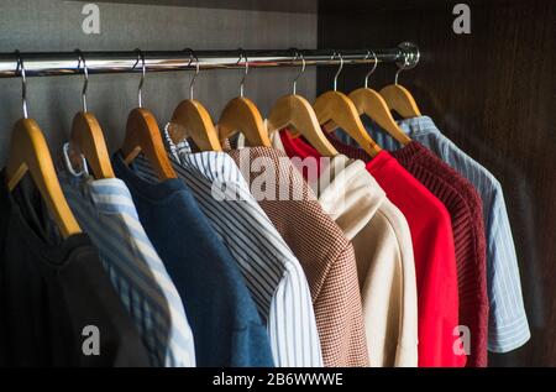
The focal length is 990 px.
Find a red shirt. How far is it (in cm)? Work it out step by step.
Pixel: (424, 251)
Endpoints: (335, 140), (463, 365)
Apparent span = √((463 − 335)² + (365 − 140)²) = 259 px
True span ≈ 37.7 cm
Depth = focal length × true span / apparent span = 990 × 37.7 / 259 = 144.1 cm
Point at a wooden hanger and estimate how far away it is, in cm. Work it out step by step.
Pixel: (36, 165)
Endpoints: (16, 51), (63, 236)
Apparent span = √((63 − 16)² + (236 − 51)²) = 191 px
True span ≈ 24.0 cm
Depth = focal length × true span / apparent span = 990 × 24.0 / 191 = 124.4 cm
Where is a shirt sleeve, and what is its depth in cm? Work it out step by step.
Pixel: (504, 283)
Endpoints: (497, 188), (509, 350)
Apparent span = √((509 − 497)² + (350 − 188)²) = 162 px
True span ≈ 25.5 cm
Depth = focal length × true span / apparent span = 990 × 25.5 / 162 = 155.8 cm
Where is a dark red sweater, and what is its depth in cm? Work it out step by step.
Pixel: (461, 228)
Endpoints: (414, 141), (486, 364)
Apparent span = √((486 − 414)² + (364 − 141)²) = 234 px
True span ≈ 35.2 cm
Depth = focal length × true span / apparent span = 990 × 35.2 / 234 = 148.9 cm
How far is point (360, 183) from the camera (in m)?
1.426
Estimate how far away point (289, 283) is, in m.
1.242
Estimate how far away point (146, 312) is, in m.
1.190
